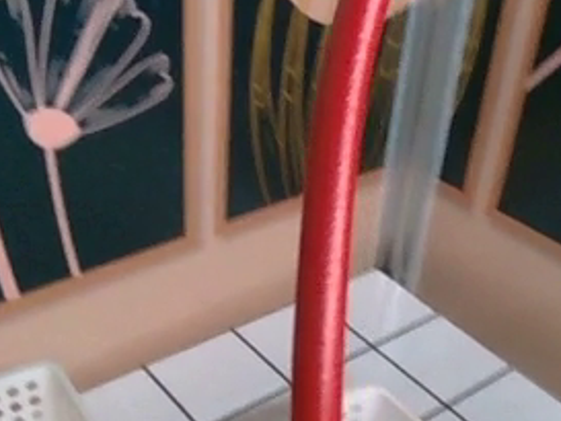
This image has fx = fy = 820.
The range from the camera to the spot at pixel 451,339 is 80.8 centimeters.
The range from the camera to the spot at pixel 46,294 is 66.1 centimeters.
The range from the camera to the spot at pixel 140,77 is 63.1 centimeters.
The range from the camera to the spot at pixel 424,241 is 90.9 centimeters.
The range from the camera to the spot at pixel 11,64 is 56.1 centimeters.
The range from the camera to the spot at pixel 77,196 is 64.0 centimeters.
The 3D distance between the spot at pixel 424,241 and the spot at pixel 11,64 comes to 50.5 centimeters.
